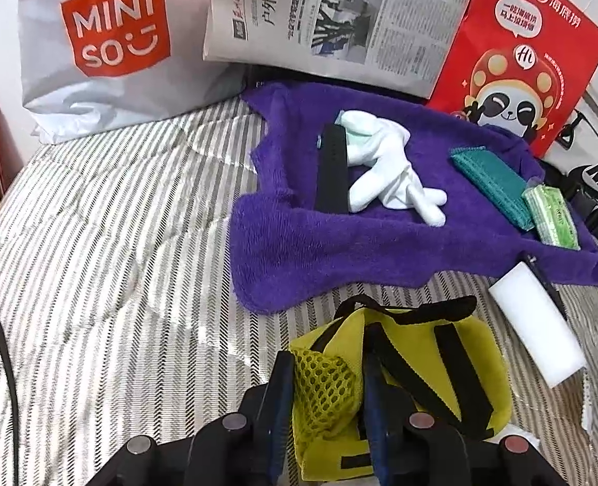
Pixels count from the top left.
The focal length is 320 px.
How far is the purple towel at (x=382, y=236) away from the yellow pouch at (x=414, y=375)? Reply in plain English.

Close to 3.3 inches.

i need the depth for the purple towel at (x=382, y=236)
Reply in plain English.

It's roughly 6.8 inches from the lens.

Which one is closer to the lens, the white glove at (x=393, y=174) or the yellow pouch at (x=414, y=375), in this image? Reply in plain English.

The yellow pouch sits closer.

Looking at this photo, is the black strap at (x=331, y=169) or the red panda bag at (x=522, y=61) farther from where the picture was taken? Reply in plain English.

That would be the red panda bag.

Find the distance between the teal cloth at (x=485, y=179) and the camera. Reply in plain English.

10.7 inches from the camera.

